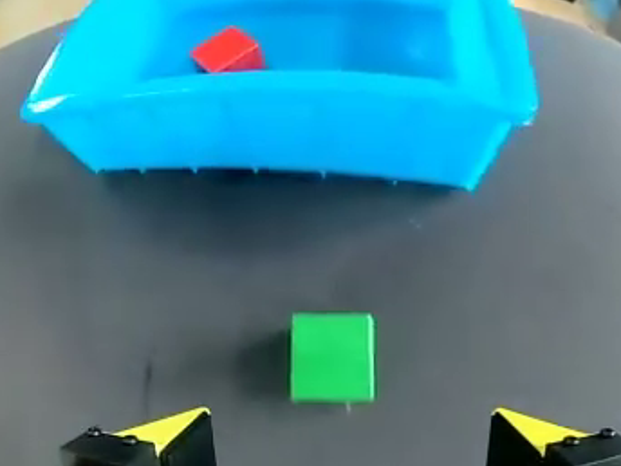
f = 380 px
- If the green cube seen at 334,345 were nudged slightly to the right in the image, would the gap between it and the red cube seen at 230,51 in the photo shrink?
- no
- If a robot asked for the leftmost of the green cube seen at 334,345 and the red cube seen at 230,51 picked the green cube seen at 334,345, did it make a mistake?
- yes
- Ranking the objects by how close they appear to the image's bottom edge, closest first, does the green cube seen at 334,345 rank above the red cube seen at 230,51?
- yes
